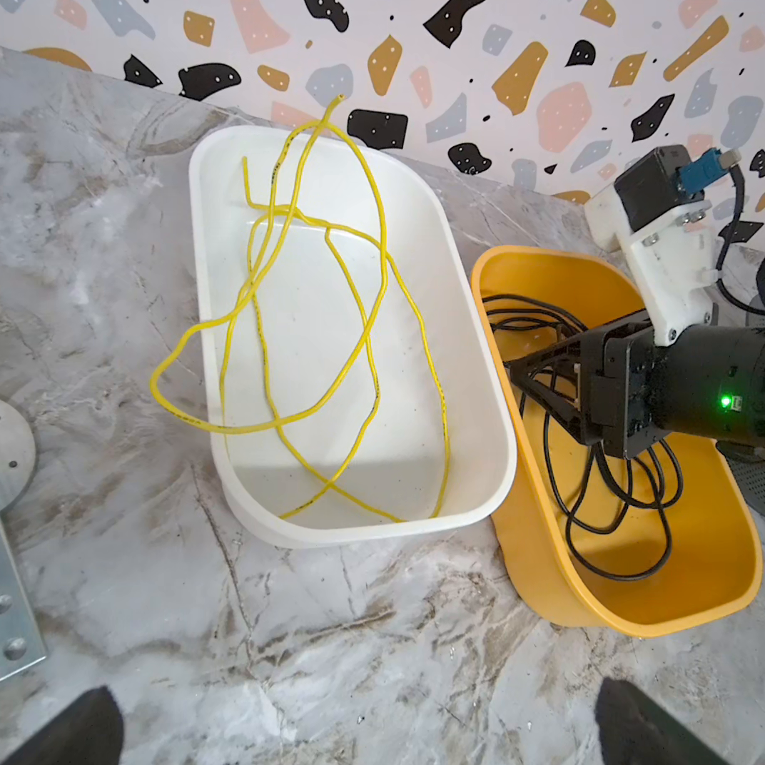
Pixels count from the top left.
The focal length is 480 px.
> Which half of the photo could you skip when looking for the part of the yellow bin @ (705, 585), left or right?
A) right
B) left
B
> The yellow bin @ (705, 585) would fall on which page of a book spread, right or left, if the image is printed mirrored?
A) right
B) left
B
